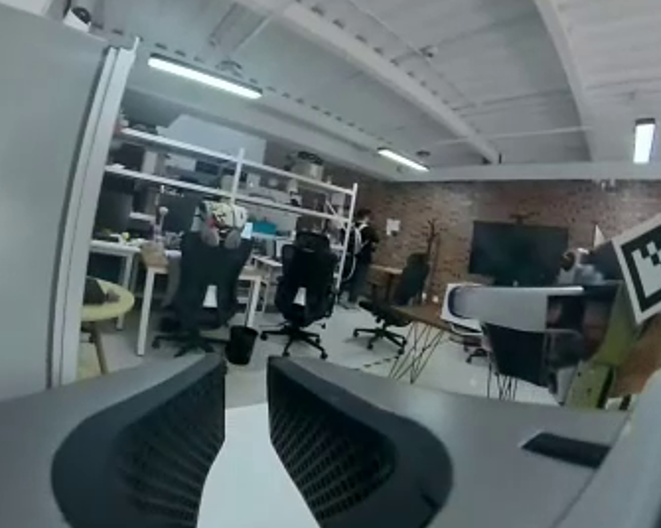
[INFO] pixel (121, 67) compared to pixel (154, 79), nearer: Pixel (121, 67)
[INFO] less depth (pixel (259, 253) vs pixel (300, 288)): Pixel (300, 288)
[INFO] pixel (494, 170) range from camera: 438 centimeters
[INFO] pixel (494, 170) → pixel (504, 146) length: 44 centimeters
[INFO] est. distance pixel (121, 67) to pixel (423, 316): 217 centimeters
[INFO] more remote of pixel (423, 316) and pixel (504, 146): Pixel (504, 146)
